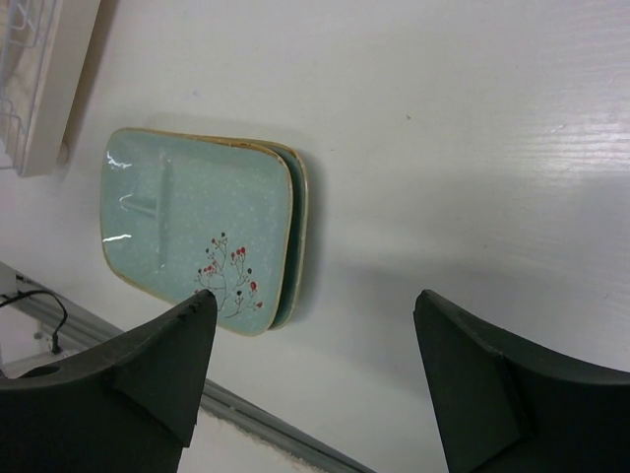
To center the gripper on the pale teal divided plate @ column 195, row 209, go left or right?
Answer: left
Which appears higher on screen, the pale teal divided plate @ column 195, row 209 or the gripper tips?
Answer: the pale teal divided plate @ column 195, row 209
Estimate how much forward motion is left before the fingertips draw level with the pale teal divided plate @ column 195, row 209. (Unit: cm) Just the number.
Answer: 14.1
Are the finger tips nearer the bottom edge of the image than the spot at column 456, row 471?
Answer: no
